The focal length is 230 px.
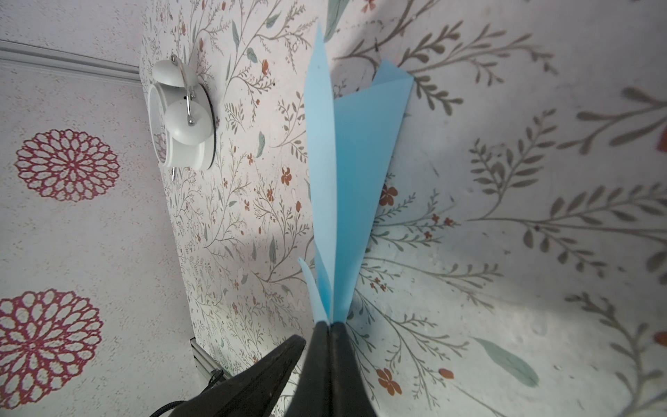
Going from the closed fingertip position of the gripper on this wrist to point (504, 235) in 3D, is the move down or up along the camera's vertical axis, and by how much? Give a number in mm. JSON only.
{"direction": "up", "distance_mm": 37}

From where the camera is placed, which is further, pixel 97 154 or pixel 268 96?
pixel 97 154

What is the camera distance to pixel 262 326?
11.74 inches

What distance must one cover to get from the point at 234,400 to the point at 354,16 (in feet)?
0.724

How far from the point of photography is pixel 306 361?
0.072 metres

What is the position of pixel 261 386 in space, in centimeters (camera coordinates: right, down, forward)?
(-4.5, 10.9, 14.6)

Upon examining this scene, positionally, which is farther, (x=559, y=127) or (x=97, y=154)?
(x=97, y=154)

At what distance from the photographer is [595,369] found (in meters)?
0.088

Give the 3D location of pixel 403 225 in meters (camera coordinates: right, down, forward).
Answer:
(0.042, 0.012, 0.136)

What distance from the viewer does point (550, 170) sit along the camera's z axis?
8.9cm

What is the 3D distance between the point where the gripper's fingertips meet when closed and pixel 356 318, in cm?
8.8

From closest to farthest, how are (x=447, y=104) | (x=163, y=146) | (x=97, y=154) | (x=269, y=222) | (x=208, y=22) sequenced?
(x=447, y=104) → (x=269, y=222) → (x=208, y=22) → (x=163, y=146) → (x=97, y=154)

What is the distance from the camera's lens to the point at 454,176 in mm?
113

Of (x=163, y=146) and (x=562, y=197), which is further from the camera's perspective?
(x=163, y=146)

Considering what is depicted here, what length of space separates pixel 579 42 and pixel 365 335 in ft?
0.590

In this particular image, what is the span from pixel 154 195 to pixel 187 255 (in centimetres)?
25.3

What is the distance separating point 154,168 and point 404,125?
2.563 feet

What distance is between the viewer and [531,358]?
102 millimetres

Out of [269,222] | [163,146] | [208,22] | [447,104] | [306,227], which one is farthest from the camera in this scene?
[163,146]

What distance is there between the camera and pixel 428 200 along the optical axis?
0.124 meters

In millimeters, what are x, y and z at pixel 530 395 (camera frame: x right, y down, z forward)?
(89, 81, 104)

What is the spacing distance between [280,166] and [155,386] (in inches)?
28.98

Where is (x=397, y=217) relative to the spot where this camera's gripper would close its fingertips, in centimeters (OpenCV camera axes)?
(4.0, -4.3, 4.4)

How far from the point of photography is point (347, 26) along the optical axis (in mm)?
143

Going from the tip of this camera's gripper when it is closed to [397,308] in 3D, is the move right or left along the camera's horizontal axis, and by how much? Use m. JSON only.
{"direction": "right", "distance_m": 0.042}

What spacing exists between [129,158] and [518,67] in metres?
0.840

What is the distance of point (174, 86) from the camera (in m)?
0.285
